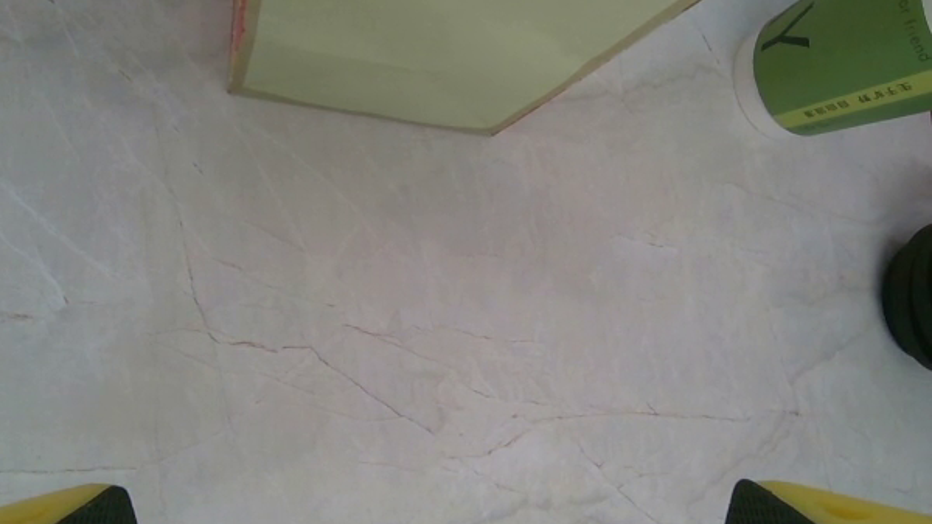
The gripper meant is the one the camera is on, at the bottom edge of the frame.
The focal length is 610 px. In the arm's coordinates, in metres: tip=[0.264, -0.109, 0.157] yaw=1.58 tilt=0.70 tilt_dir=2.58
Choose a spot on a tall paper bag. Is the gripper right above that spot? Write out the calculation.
Tall paper bag: at (482, 3)
Where the gripper would land: (269, 425)
Error right in the image ≈ 0.034 m
Error up in the image ≈ 0.115 m
Image right, in the arm's axes = (cos(yaw), sin(yaw)) = (cos(1.58), sin(1.58)) = (-0.009, 1.000)
Image up, in the arm's axes = (-sin(yaw), cos(yaw)) = (-1.000, -0.009)
Move = error right × image right + error up × image up = 0.034 × (-0.009, 1.000) + 0.115 × (-1.000, -0.009) = (-0.115, 0.033) m
New position = tip + move = (0.264, -0.109) + (-0.115, 0.033) = (0.149, -0.076) m
Distance to move = √((-0.115)² + 0.033²) = 0.120 m
Lined up (within 0.02 m)? 0.120 ≥ 0.02, so no
